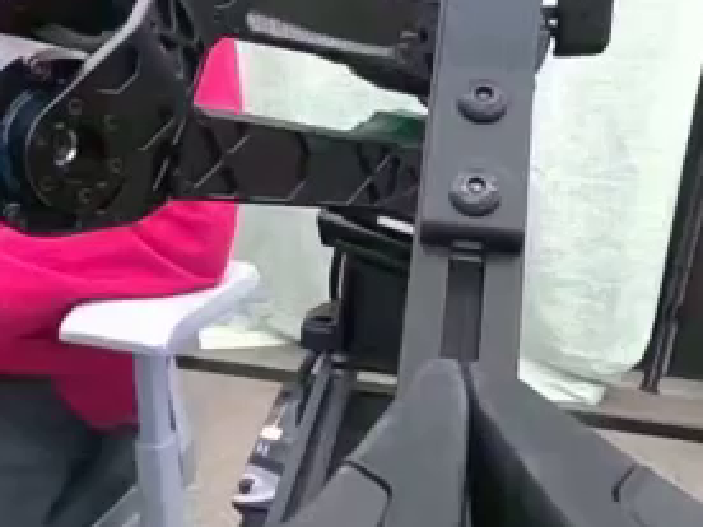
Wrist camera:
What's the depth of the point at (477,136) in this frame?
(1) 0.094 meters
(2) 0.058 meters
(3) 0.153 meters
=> (3)
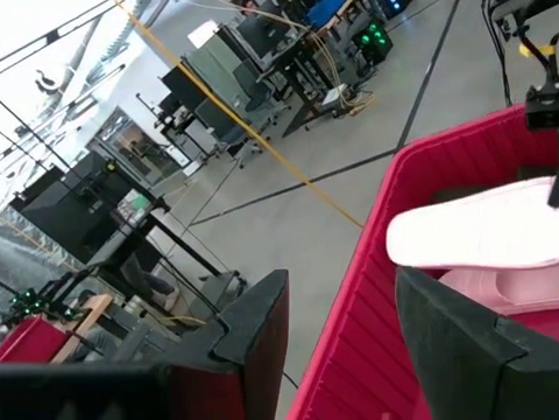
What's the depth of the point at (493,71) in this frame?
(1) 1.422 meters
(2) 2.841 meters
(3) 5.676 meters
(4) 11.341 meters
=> (2)
